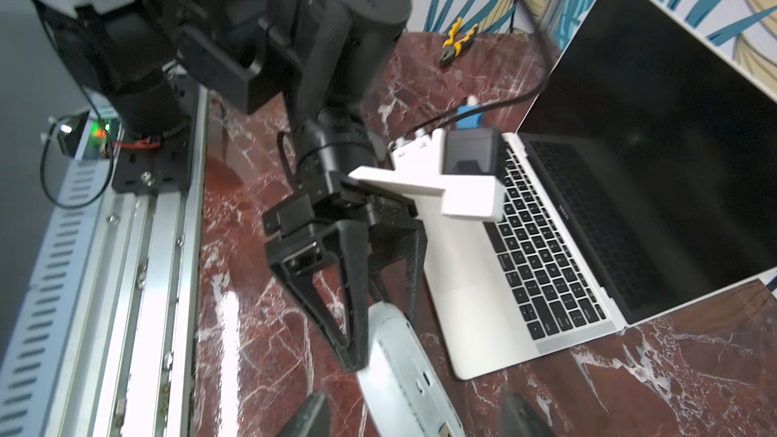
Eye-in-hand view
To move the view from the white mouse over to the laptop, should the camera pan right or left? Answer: right
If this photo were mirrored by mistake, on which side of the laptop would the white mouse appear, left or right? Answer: right
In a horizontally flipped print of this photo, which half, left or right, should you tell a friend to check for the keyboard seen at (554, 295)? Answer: left
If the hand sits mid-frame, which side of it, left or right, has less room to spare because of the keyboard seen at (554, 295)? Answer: right
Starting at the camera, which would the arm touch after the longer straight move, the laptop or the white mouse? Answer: the laptop
